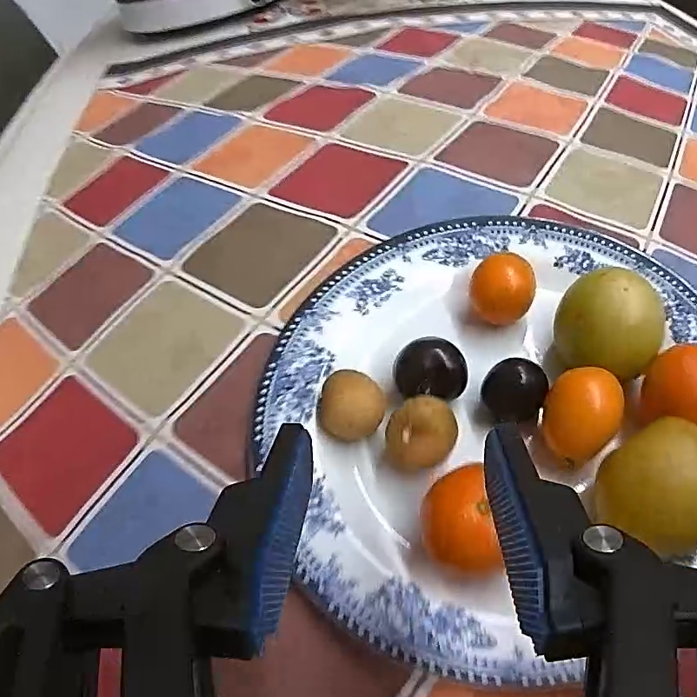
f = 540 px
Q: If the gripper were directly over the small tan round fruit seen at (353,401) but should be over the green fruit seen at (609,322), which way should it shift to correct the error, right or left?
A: right
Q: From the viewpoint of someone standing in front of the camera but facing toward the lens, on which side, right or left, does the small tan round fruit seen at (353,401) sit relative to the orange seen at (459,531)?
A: right
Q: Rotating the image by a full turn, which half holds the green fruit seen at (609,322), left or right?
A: right
